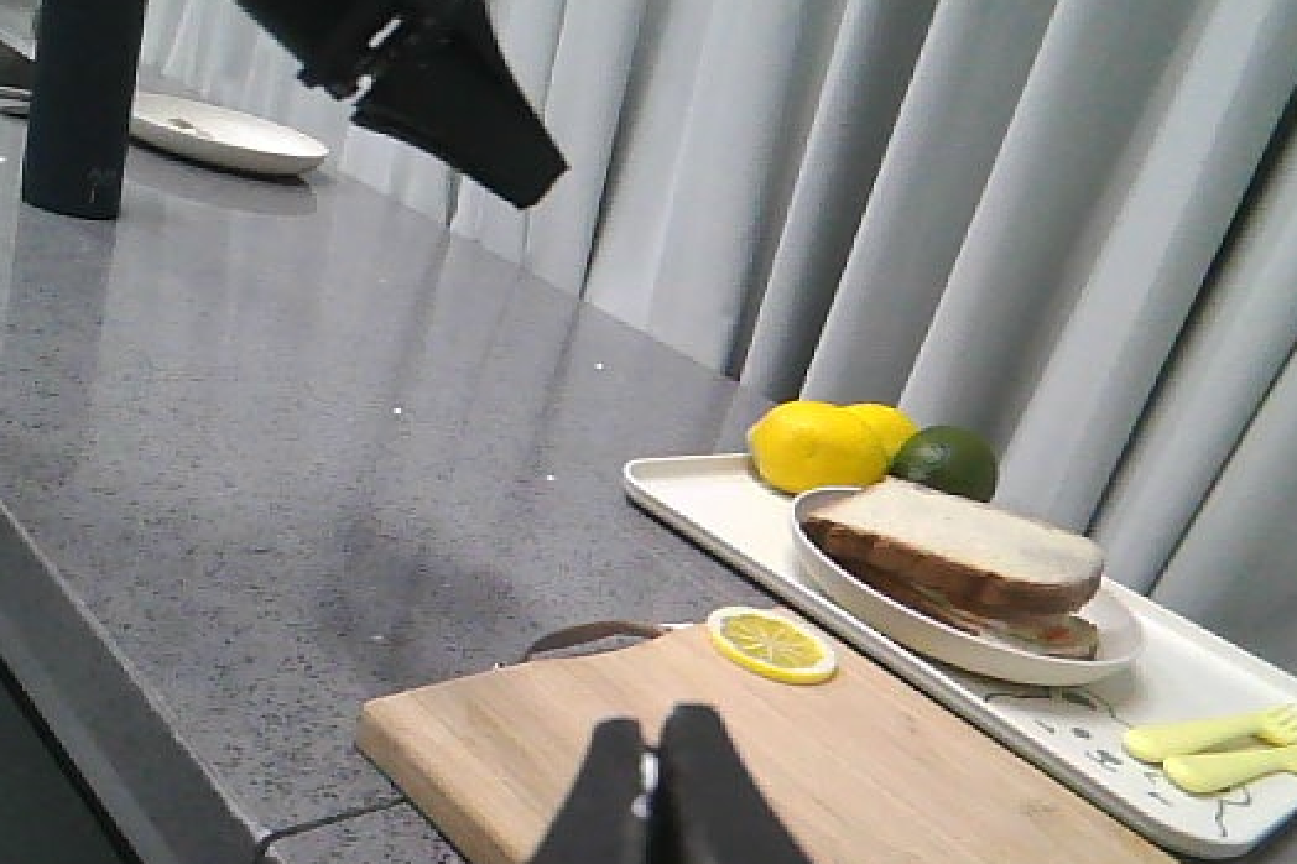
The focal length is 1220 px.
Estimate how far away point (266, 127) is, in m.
1.41
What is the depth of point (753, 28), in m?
1.02
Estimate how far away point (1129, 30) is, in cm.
82.0
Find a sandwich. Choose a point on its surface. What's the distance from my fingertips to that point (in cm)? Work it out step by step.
Where the fingertips would meet: at (677, 806), depth ≈ 11.7 cm
Sandwich: at (969, 563), depth ≈ 60.2 cm
Ahead = object depth - fingertip depth = 60.2 - 11.7 = 48.5 cm
Right of the fingertips ≈ 15.6 cm
Down from the fingertips ≈ 1.3 cm
Straight-line distance = √(ahead² + right² + down²) = √(48.5² + 15.6² + 1.3²) = 51.0 cm
